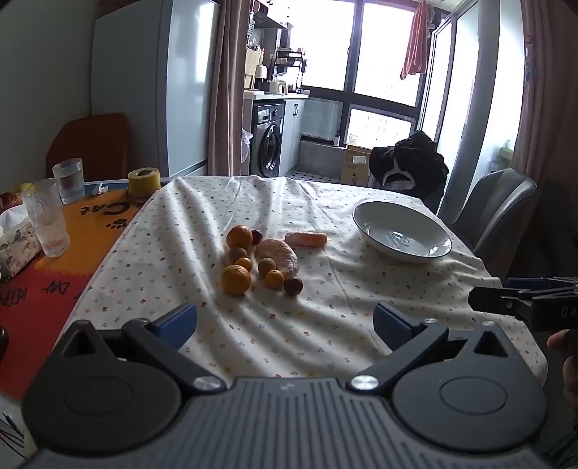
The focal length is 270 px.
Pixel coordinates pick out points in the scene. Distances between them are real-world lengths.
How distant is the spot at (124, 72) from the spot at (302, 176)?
About 87.3 inches, straight-line.
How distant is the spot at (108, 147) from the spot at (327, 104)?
About 97.9 inches, straight-line.
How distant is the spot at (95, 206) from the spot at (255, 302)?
About 18.5 inches, straight-line.
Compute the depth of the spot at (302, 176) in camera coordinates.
I'd say 113.5 inches.
